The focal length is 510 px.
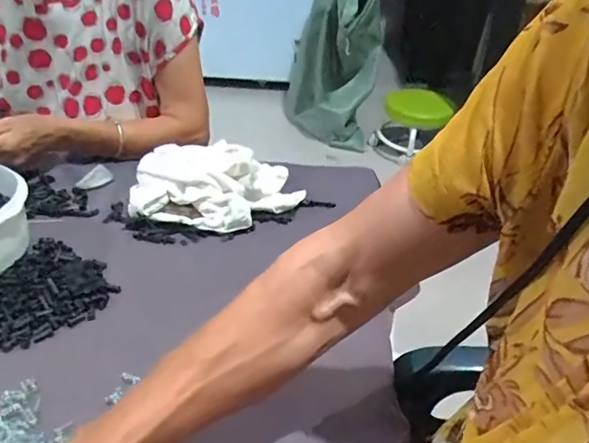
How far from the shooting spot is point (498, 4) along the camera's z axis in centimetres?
174.6

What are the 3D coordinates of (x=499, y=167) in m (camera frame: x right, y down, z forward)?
(0.106, -0.028, 0.264)

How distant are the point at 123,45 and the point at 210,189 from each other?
0.276m

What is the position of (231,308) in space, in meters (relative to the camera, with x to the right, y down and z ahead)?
(-0.041, 0.056, 0.330)

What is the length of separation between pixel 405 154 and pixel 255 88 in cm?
94.1

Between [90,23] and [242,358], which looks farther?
[90,23]

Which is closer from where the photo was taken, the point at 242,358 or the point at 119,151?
the point at 242,358

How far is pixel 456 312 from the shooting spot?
47.9 centimetres

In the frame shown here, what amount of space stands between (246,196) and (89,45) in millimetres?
325

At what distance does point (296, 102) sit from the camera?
7.609 ft

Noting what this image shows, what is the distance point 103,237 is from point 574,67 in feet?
1.734

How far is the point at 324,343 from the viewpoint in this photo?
338 mm

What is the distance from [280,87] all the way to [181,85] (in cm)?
170.7

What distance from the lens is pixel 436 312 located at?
19.12 inches

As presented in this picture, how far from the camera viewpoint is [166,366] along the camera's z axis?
316 millimetres

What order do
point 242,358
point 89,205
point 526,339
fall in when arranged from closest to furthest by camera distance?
point 526,339
point 242,358
point 89,205

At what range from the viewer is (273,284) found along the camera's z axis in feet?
1.074

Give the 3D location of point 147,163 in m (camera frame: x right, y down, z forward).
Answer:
(-0.184, -0.072, 0.639)

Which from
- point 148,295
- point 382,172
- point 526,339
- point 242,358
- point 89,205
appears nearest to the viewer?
point 526,339

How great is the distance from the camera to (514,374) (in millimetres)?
279

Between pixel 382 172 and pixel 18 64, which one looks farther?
pixel 382 172

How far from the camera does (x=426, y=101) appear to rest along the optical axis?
6.062 feet

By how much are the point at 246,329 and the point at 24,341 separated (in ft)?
0.861
